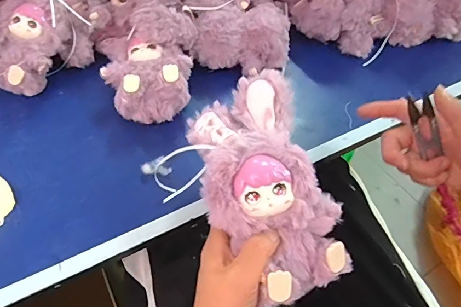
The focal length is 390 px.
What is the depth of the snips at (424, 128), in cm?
39.9
